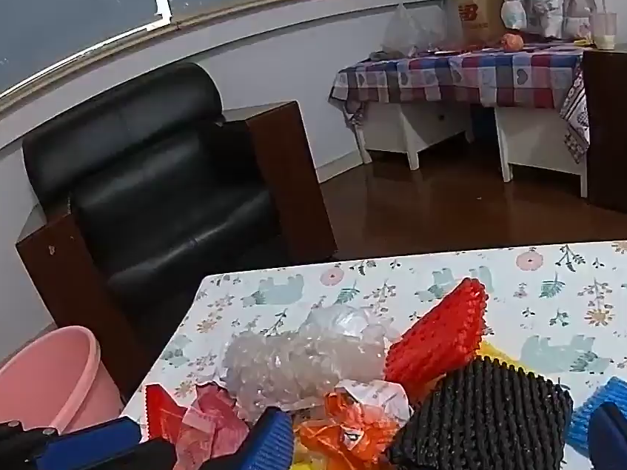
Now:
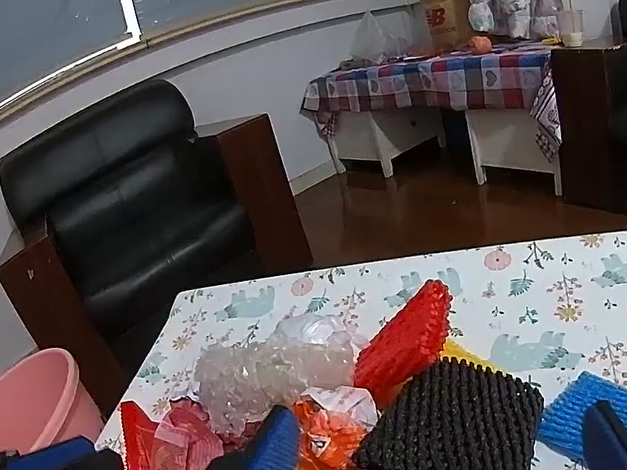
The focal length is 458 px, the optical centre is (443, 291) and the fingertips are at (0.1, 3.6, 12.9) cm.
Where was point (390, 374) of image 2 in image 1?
[424, 369]
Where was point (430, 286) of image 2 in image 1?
[467, 284]
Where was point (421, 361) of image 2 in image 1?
[457, 358]
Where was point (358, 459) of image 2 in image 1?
[391, 453]
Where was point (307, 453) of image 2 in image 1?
[338, 445]
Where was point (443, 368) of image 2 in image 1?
[476, 367]
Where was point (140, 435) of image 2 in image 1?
[165, 419]
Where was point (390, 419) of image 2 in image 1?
[424, 415]
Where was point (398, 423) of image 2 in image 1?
[432, 419]
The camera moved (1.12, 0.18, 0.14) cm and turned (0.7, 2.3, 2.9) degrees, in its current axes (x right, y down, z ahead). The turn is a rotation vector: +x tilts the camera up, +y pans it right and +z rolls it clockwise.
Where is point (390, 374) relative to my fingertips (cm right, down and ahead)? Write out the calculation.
In image 1: (424, 369)
Lens distortion: small
Without the rotation = (424, 369) rotated by (-0.7, -2.3, -2.9) degrees = (410, 376)
Disparity in x = 410 - 390 = 20 px
Pixels from centre = 410 - 443 = -33 px
Depth = (focal length * move right - pixels from centre * move ahead) / disparity = (458 * 1.12 - (-33) * 0.14) / 20 = (512.96 - (-4.62)) / 20 = 517.58 / 20 = 25.9 cm
Right of the camera = (x - centre x) * depth / focal length = (390 - 443) * 25.9 / 458 = -3.0 cm
Down from the camera = (y - centre y) * depth / focal length = (374 - 291) * 25.9 / 458 = 4.7 cm
Offset = (right, down, depth) - fingertips = (-3.0, 4.7, 25.9) - (0.1, 3.6, 12.9) = (-3.1, 1.1, 13.0) cm
If I closed now, would that point be between the fingertips? no
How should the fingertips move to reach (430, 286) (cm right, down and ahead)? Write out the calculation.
In image 1: (467, 284)
Lens distortion: small
Without the rotation = (467, 284) rotated by (-0.7, -2.3, -2.9) degrees = (448, 289)
Disparity in x = 448 - 430 = 18 px
Pixels from centre = 448 - 443 = 5 px
Depth = (focal length * move right - pixels from centre * move ahead) / disparity = (458 * 1.12 - 5 * 0.14) / 18 = (512.96 - 0.7) / 18 = 512.26 / 18 = 28.5 cm
Right of the camera = (x - centre x) * depth / focal length = (430 - 443) * 28.5 / 458 = -0.8 cm
Down from the camera = (y - centre y) * depth / focal length = (286 - 291) * 28.5 / 458 = -0.3 cm
Offset = (right, down, depth) - fingertips = (-0.8, -0.3, 28.5) - (0.1, 3.6, 12.9) = (-0.9, -3.9, 15.6) cm
If I closed now, would that point be between the fingertips? no
